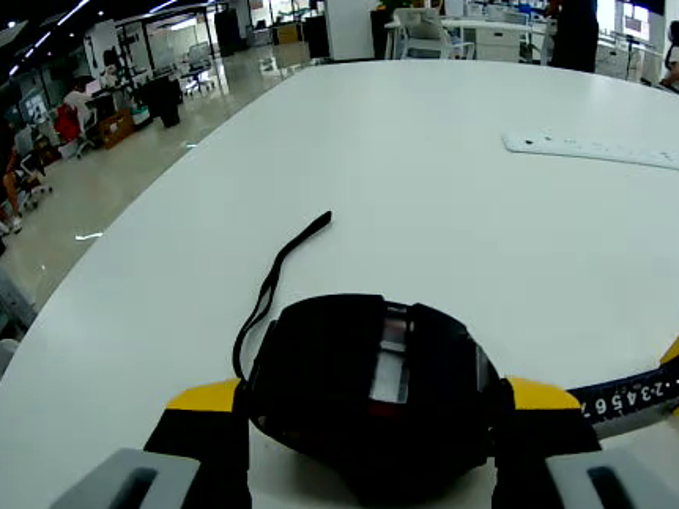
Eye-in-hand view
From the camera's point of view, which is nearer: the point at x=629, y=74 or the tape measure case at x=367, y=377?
the tape measure case at x=367, y=377
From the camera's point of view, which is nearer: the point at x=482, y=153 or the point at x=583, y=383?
the point at x=583, y=383
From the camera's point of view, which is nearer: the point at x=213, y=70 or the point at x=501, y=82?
the point at x=501, y=82
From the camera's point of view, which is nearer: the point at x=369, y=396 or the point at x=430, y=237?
the point at x=369, y=396
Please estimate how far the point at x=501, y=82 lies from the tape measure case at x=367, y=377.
approx. 66.2 cm
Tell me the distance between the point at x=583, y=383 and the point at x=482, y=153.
approx. 26.3 cm
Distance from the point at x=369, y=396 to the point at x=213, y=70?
approx. 565.6 cm
